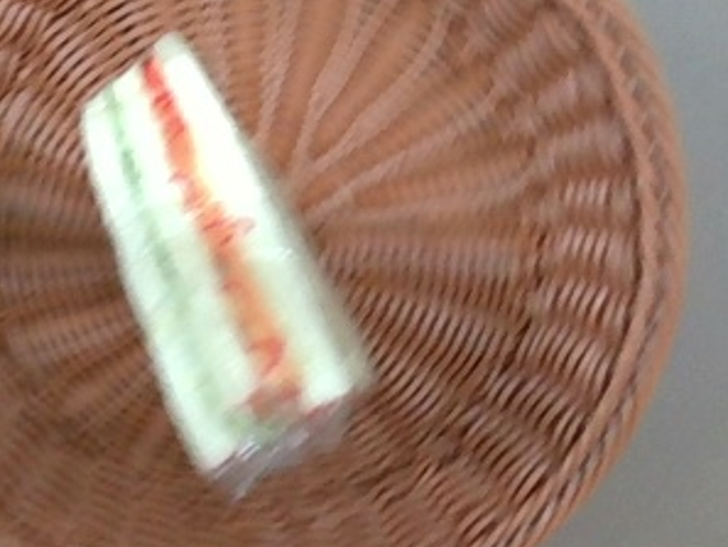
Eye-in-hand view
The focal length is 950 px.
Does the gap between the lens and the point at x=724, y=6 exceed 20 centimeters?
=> yes
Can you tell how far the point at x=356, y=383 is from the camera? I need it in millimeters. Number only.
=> 269
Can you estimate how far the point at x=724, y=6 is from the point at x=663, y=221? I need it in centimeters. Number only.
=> 10.0
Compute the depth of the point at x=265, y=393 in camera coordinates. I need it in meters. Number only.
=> 0.257
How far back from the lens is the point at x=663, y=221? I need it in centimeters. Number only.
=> 32.9
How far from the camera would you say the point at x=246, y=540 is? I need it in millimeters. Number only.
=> 376
